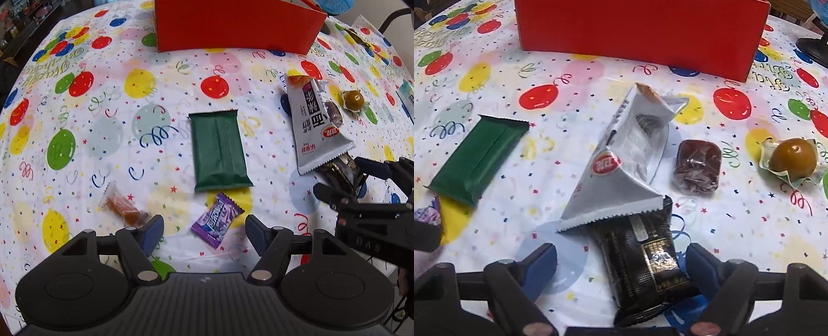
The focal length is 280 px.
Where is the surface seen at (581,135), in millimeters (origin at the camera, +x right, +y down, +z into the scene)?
(-33, -27, 233)

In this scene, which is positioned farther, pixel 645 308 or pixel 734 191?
pixel 734 191

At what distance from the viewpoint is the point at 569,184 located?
0.202m

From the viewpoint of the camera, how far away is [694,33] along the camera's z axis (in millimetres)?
269

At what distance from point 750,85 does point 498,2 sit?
19.17 inches

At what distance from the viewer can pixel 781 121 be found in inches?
10.42

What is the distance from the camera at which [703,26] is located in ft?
0.851

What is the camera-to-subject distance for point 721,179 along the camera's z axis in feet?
0.696

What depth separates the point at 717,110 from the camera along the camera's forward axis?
0.266 metres

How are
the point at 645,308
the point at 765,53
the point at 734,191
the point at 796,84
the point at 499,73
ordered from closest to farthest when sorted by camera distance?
the point at 645,308, the point at 734,191, the point at 499,73, the point at 796,84, the point at 765,53

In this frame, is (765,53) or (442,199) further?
(765,53)

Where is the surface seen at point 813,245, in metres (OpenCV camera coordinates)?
(0.148, 0.058, 0.177)

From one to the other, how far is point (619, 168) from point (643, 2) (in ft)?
0.643

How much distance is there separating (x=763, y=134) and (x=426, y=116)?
0.342 meters

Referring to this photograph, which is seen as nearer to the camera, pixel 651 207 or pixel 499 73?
pixel 651 207

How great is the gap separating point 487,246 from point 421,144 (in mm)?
137

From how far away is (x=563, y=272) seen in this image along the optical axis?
0.161m

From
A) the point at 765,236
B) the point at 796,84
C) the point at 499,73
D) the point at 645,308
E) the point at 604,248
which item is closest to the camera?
the point at 645,308

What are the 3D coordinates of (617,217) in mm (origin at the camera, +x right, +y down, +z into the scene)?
(-2, 28, 159)

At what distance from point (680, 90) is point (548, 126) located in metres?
0.138

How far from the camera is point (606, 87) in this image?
27.6 centimetres

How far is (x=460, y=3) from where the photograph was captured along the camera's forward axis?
0.483 metres

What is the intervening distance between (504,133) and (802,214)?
0.252 metres
